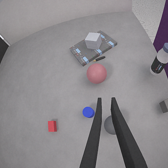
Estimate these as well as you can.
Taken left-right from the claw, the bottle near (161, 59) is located 17.6 cm right.
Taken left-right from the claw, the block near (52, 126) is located 16.1 cm left.
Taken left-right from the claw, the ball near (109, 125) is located 2.0 cm right.
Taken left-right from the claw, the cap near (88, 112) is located 3.6 cm left.
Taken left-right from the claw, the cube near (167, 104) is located 19.9 cm right.
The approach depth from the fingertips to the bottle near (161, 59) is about 15.2 cm.
